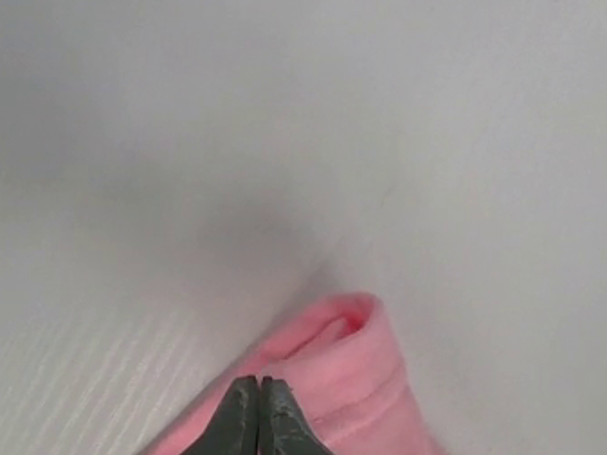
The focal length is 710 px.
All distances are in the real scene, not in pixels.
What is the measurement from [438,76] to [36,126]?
112 millimetres

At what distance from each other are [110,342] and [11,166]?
0.054m

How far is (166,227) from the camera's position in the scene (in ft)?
0.640

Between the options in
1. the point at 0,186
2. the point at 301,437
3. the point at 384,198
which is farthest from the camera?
the point at 384,198

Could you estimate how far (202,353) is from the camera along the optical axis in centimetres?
20.0

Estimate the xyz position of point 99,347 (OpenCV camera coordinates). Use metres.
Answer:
(-0.057, 0.034, 0.193)

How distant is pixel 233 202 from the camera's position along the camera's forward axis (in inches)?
7.83

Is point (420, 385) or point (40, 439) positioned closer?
point (40, 439)

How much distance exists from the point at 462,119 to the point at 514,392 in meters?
0.088

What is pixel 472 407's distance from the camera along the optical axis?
22.3 cm

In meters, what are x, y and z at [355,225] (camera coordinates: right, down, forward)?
(0.015, 0.000, 0.208)

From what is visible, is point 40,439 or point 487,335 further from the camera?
point 487,335

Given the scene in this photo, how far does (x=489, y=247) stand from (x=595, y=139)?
4.7 centimetres

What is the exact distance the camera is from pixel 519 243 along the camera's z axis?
0.725 feet

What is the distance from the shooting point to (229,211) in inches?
7.83

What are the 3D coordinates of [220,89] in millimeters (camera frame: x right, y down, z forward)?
(-23, -37, 195)

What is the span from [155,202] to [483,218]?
0.321 feet

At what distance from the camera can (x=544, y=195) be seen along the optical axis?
22.2 cm

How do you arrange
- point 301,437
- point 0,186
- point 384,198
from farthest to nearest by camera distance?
point 384,198 > point 0,186 > point 301,437

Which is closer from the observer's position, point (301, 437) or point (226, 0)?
point (301, 437)

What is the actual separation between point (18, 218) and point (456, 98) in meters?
0.128

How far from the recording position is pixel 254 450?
10.2 cm

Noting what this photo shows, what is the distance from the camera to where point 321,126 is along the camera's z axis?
0.203 m
